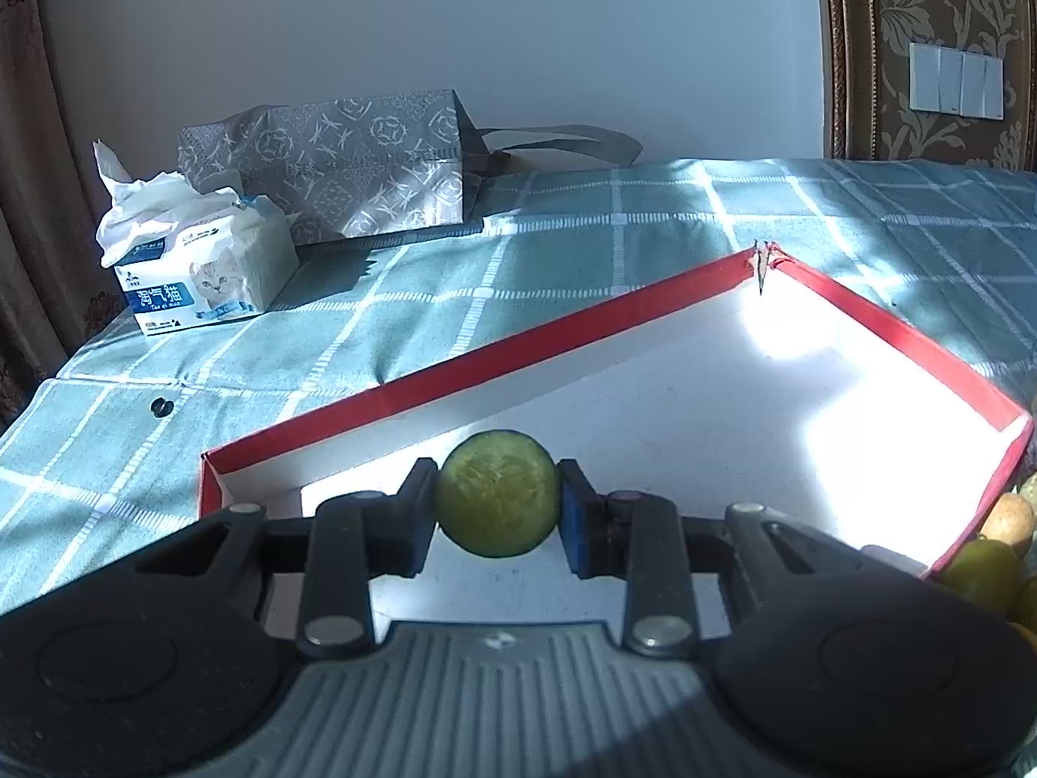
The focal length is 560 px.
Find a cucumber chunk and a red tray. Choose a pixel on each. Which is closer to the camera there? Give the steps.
Cucumber chunk: pixel (498, 504), depth: about 12.2 cm
Red tray: pixel (516, 350), depth: about 26.5 cm
Depths: 12.2 < 26.5
Answer: cucumber chunk
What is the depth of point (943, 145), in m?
0.544
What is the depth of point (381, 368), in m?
0.319
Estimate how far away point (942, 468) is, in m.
0.183
